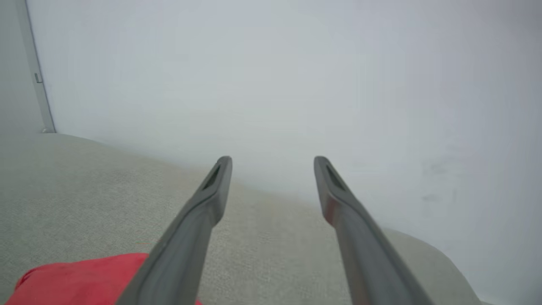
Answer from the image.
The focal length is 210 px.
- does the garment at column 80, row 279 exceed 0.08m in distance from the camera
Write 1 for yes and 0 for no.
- 1
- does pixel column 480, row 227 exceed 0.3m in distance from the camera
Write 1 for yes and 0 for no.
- 1
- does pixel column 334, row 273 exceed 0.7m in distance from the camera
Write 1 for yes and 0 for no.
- 0
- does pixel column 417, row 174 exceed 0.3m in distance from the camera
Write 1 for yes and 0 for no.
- 1
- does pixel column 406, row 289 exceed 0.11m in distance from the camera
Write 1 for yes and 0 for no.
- 0
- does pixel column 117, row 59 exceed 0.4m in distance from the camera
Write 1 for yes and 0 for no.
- 1
